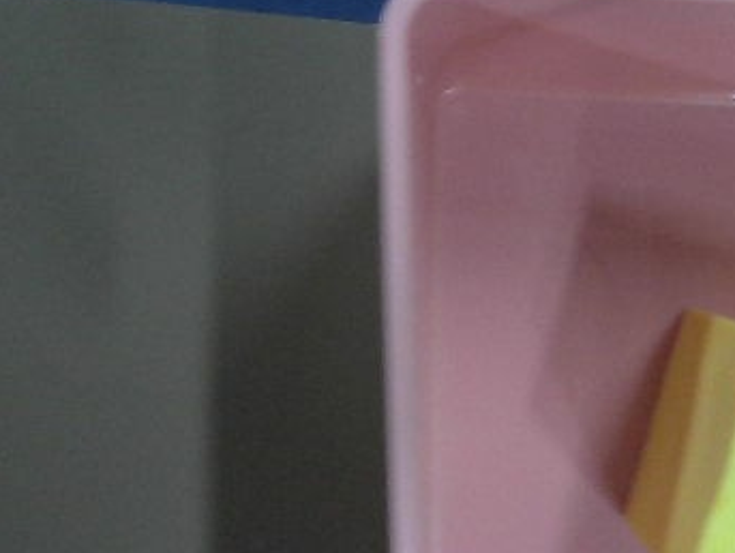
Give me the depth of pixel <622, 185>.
27.2 cm
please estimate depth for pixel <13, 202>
28.1 cm
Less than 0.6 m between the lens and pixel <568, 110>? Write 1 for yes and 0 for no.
1
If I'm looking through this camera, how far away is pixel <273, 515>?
28.4 cm
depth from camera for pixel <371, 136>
27.5 cm
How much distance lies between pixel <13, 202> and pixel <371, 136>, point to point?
9.8 cm
